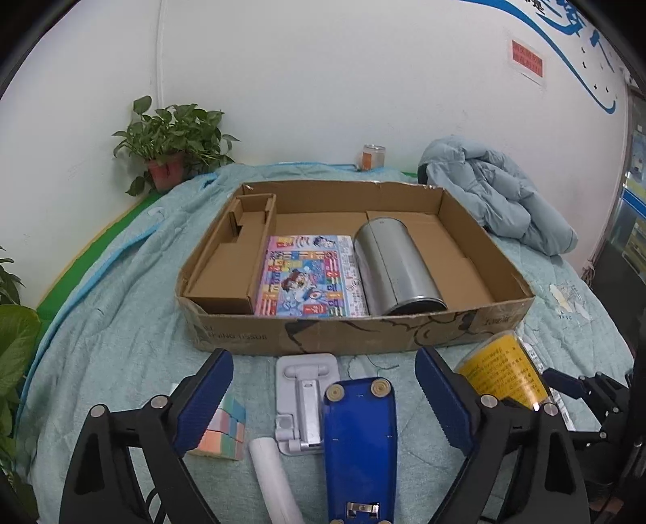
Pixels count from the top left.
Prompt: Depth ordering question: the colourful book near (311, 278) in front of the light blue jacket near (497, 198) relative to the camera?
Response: Yes.

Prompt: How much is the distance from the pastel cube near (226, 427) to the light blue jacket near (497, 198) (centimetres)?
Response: 64.3 centimetres.

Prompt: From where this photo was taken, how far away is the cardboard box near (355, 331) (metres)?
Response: 0.234 metres.

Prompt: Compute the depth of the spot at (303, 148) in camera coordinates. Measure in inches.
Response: 33.9 inches.

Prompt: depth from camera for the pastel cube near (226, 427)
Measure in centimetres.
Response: 16.2 centimetres.

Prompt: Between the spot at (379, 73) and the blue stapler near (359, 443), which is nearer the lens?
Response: The blue stapler near (359, 443).

